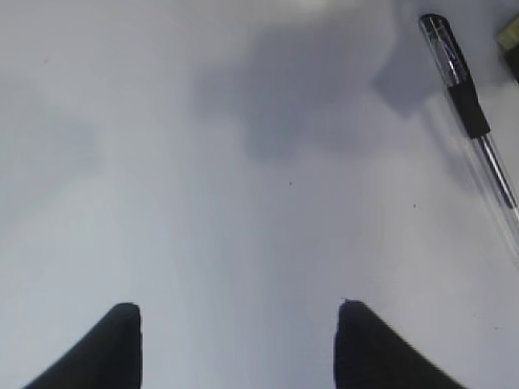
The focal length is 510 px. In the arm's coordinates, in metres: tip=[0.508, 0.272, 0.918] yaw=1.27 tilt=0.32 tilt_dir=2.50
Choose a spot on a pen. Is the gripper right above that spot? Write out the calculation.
Pen: at (434, 26)
Where the gripper would land: (203, 247)
Error right in the image ≈ 0.116 m
Error up in the image ≈ 0.113 m
Image right, in the arm's axes = (cos(yaw), sin(yaw)) = (cos(1.27), sin(1.27)) = (0.296, 0.955)
Image up, in the arm's axes = (-sin(yaw), cos(yaw)) = (-0.955, 0.296)
Move = error right × image right + error up × image up = 0.116 × (0.296, 0.955) + 0.113 × (-0.955, 0.296) = (-0.074, 0.144) m
Target = tip + move = (0.508, 0.272) + (-0.074, 0.144) = (0.434, 0.416) m
Distance to move = √((-0.074)² + 0.144²) = 0.162 m
Lined up (within 0.02 m)? 0.162 ≥ 0.02, so no
